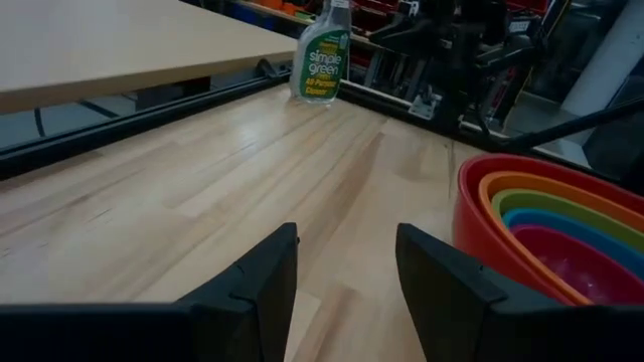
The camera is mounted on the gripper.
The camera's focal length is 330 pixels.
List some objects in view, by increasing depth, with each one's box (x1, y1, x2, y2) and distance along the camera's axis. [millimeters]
magenta plastic bowl: [453, 154, 644, 305], 205 mm
red plastic bowl: [510, 225, 644, 305], 290 mm
orange plastic bowl: [479, 171, 644, 232], 297 mm
blue plastic bowl: [503, 208, 644, 281], 299 mm
green plastic bowl: [492, 189, 644, 252], 304 mm
green cleaner spray bottle: [290, 0, 351, 104], 638 mm

